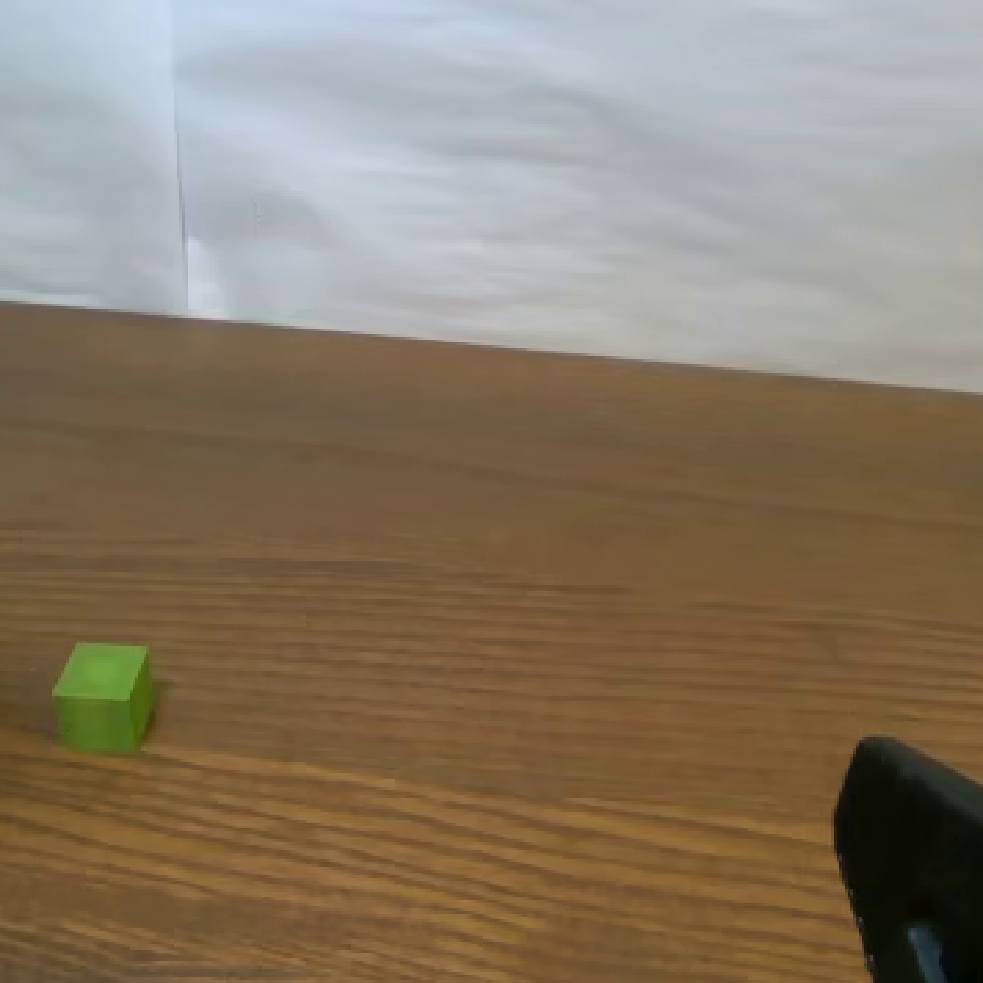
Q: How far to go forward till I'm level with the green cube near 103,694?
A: ~14.5 centimetres
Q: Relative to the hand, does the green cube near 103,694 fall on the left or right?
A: Left
